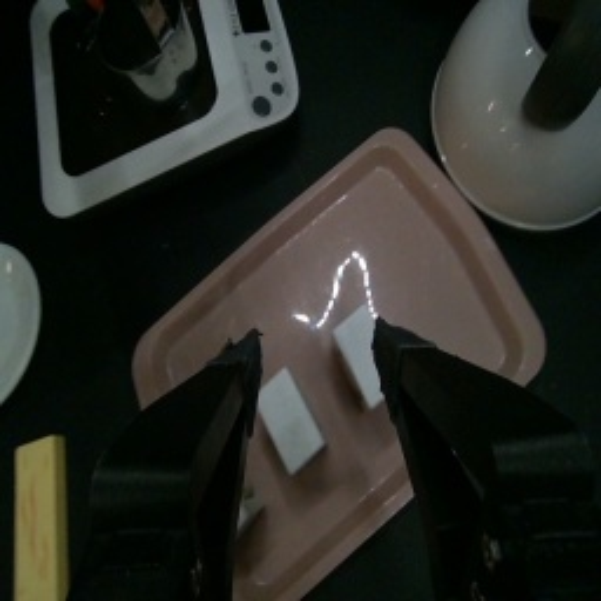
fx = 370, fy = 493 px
<question>The surface at <127, 522> is how far from the camera?
1. 2 in 2. 4 in 3. 6 in</question>
<answer>1</answer>
